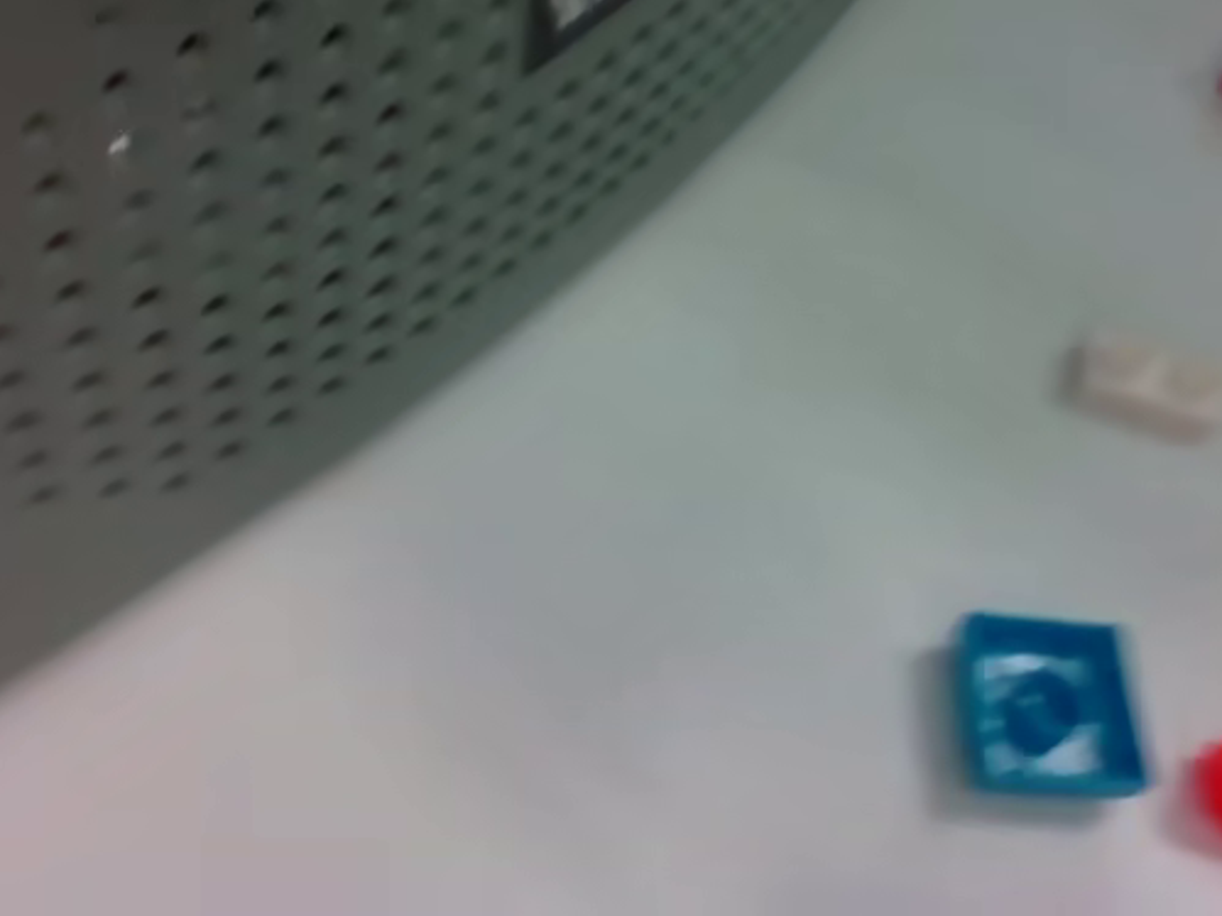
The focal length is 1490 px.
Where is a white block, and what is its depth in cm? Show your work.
Pixel: (1157, 390)
Edges: (1139, 428), (1162, 350)
Size in pixels = √((1162 − 1139)² + (428 − 350)²) = 81 px
True size ≈ 1.8 cm
Distance from the camera = focal length × true size / size in pixels = 1490 × 1.8 / 81 = 33.1 cm
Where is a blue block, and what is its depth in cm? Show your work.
Pixel: (1044, 696)
Edges: (956, 705), (1132, 705)
Size in pixels = 1132 − 956 = 176 px
True size ≈ 3.4 cm
Distance from the camera = focal length × true size / size in pixels = 1490 × 3.4 / 176 = 28.8 cm
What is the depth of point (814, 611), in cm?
29.7
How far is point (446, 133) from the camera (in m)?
0.229
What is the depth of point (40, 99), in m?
0.159
